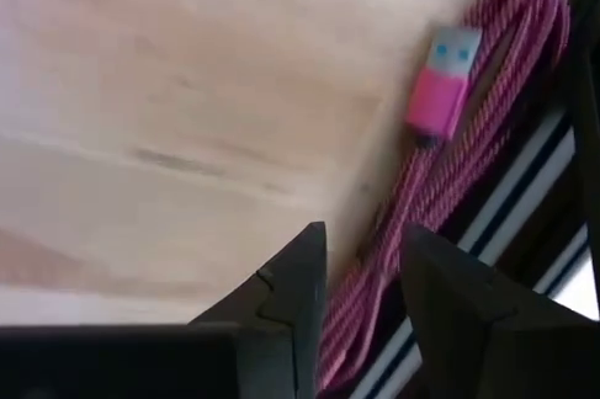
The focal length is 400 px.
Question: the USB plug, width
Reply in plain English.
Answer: 15 millimetres wide.

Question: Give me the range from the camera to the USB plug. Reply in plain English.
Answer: Roughly 116 millimetres.

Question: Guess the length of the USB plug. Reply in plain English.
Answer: About 32 millimetres.

